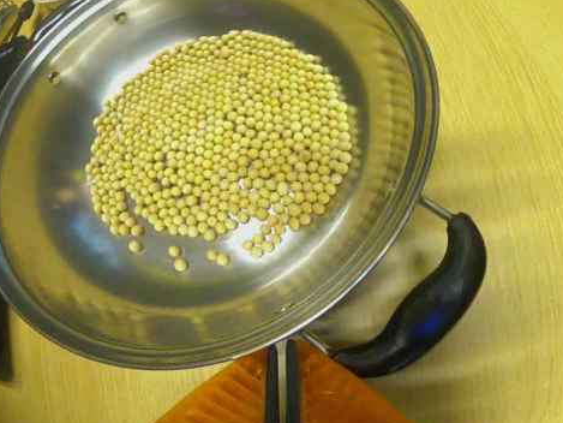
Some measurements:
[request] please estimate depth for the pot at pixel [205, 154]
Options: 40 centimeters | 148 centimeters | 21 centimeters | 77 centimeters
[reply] 21 centimeters
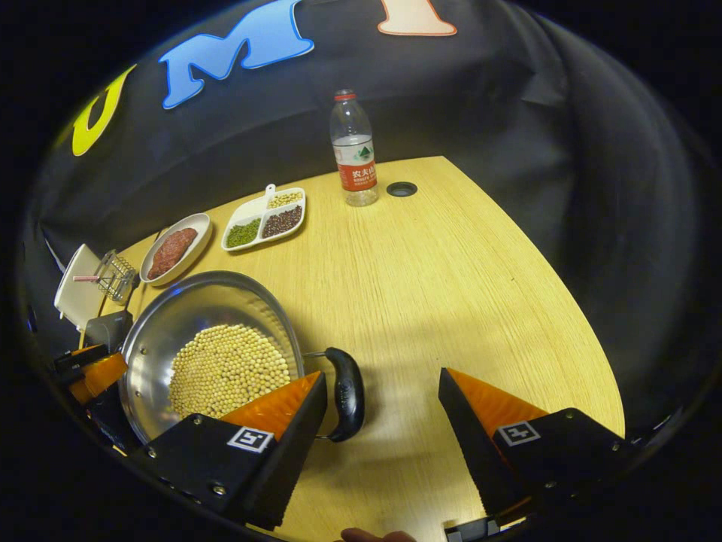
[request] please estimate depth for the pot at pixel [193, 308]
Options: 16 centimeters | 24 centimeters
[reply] 24 centimeters
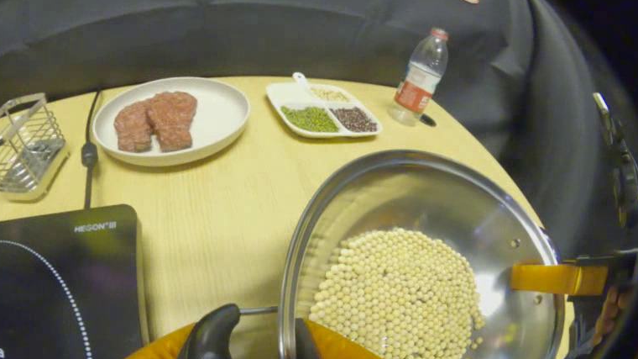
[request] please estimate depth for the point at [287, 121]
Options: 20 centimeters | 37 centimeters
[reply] 37 centimeters
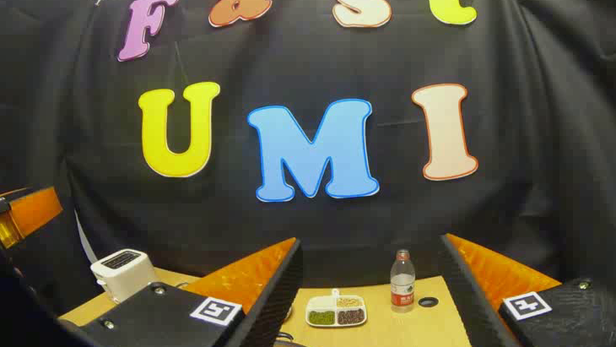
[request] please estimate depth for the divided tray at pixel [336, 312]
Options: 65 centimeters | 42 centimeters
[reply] 65 centimeters
